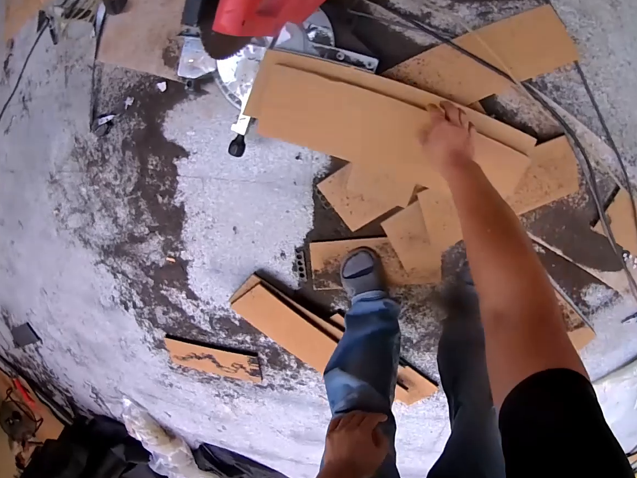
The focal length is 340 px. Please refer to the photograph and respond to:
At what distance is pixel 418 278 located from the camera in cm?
91.6

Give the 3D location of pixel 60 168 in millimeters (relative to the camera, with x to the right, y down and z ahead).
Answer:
(-1023, -278, 1028)

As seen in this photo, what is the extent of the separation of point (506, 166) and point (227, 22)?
601 mm

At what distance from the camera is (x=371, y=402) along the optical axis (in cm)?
59.1

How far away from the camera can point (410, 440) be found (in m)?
1.35

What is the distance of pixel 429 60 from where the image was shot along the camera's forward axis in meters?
0.64

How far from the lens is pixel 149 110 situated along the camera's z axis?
85.2 cm

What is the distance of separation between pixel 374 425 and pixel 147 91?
999 millimetres

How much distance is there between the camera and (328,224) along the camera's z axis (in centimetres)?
89.8

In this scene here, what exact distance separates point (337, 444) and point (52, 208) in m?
1.43

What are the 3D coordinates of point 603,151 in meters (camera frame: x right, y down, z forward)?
(0.735, -0.244, 0.640)

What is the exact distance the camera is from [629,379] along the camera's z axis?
92.6cm

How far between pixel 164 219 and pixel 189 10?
791 millimetres

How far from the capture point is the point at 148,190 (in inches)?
38.42

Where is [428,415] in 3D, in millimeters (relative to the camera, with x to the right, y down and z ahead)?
(446, 743, 1240)

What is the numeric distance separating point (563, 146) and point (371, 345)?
0.67 m

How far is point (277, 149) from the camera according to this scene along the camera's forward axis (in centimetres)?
82.8

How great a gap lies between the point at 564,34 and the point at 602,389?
1413mm
